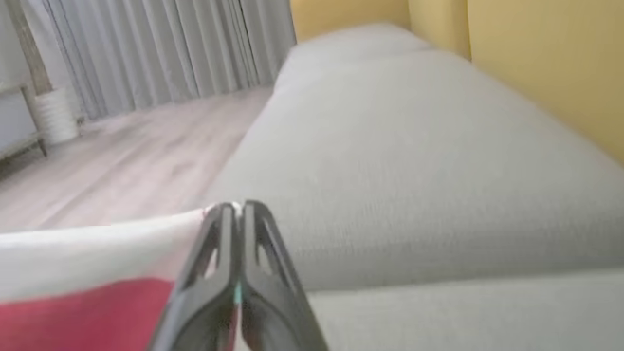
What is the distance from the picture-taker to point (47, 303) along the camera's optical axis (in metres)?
0.12

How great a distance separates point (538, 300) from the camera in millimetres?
348

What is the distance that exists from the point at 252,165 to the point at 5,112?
2.43m

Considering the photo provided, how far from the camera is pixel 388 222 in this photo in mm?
540

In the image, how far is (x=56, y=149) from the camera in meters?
2.94

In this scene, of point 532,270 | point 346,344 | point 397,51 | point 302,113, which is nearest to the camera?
point 346,344

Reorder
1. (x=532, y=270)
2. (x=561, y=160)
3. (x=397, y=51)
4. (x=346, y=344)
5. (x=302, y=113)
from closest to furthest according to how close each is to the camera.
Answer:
(x=346, y=344) < (x=532, y=270) < (x=561, y=160) < (x=302, y=113) < (x=397, y=51)

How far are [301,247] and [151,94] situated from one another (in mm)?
3542

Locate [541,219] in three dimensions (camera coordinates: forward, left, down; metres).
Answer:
(0.511, -0.228, 0.045)

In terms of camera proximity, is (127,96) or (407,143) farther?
(127,96)

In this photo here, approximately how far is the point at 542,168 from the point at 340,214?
23.7cm

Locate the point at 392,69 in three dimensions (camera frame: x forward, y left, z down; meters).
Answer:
(1.231, -0.197, -0.266)

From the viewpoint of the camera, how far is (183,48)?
3600mm

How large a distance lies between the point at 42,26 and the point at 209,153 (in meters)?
2.35

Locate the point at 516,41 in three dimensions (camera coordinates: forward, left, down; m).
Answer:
(1.042, -0.415, -0.277)

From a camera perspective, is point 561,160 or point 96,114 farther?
point 96,114

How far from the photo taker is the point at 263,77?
3.66m

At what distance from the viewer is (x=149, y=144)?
101.92 inches

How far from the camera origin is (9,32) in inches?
119.20

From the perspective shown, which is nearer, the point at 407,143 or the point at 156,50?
the point at 407,143

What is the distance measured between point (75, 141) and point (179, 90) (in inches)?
38.40

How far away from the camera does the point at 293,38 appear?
139.35 inches

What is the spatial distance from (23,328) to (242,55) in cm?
365.2
